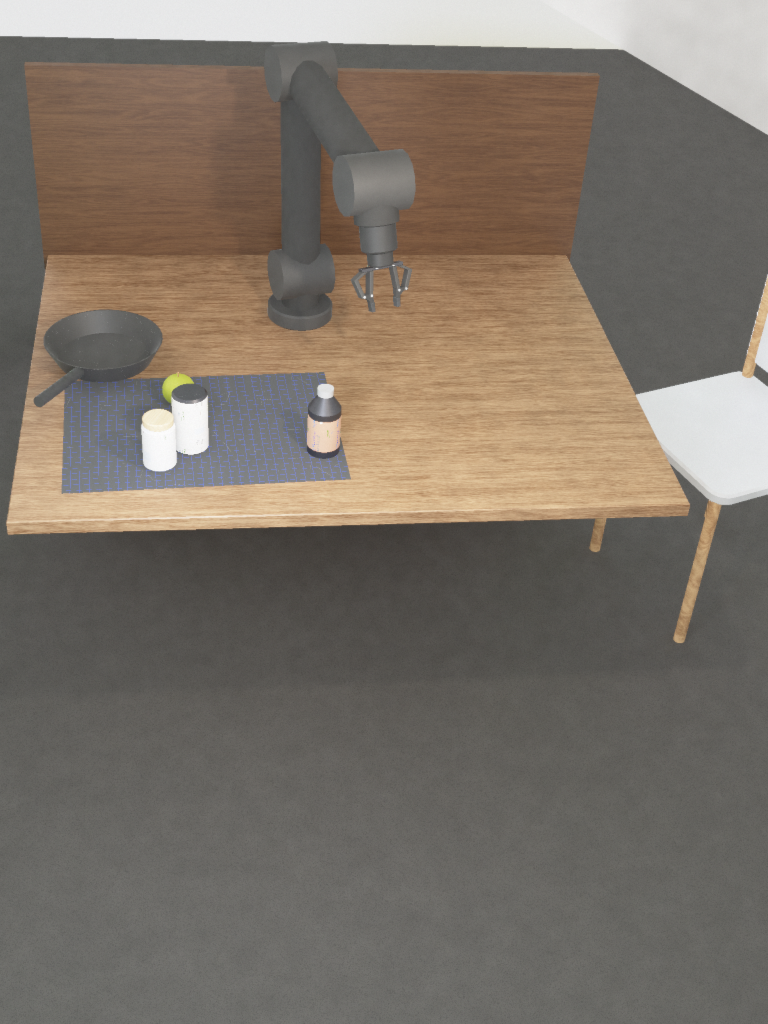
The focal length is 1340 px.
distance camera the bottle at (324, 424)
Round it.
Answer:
~2.5 meters
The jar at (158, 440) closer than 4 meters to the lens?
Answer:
yep
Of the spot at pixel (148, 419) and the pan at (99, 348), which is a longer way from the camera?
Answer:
the pan at (99, 348)
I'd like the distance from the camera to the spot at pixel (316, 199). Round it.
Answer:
~2.8 meters
